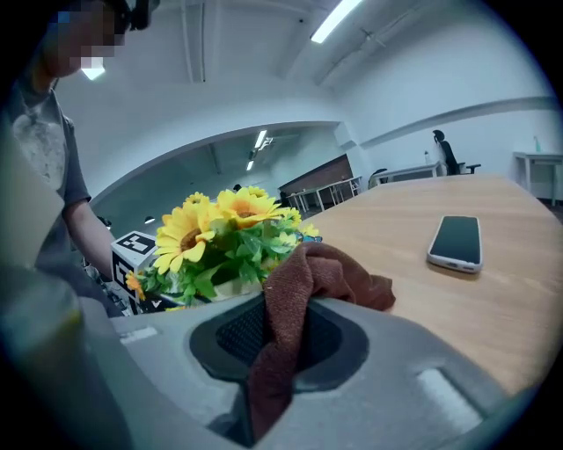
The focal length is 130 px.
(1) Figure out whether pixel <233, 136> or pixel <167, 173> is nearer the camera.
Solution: Pixel <233, 136>
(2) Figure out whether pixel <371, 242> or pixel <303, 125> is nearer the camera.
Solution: Pixel <371, 242>
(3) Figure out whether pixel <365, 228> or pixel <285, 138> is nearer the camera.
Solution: Pixel <365, 228>
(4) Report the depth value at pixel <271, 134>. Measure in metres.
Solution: 3.80 metres
